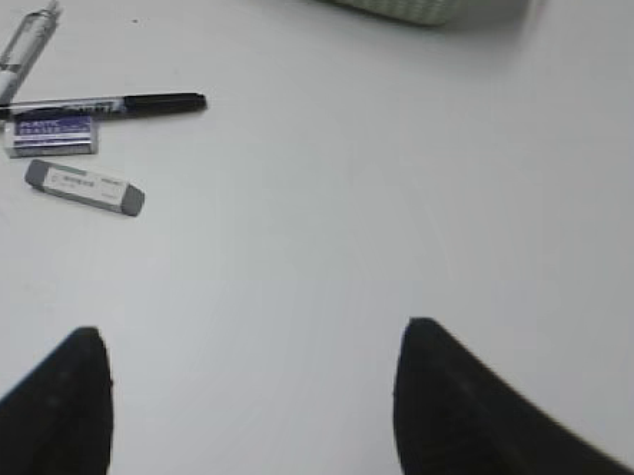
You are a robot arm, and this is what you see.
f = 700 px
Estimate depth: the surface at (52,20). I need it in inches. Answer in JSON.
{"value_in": 16.9}
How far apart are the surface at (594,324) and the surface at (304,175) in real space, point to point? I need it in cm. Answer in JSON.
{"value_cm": 17.6}
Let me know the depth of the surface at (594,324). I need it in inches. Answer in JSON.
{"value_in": 15.3}
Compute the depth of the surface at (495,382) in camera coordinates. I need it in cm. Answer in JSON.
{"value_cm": 10.0}
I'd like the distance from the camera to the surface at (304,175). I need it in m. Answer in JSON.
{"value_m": 0.408}
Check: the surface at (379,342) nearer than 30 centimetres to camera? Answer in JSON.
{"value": false}
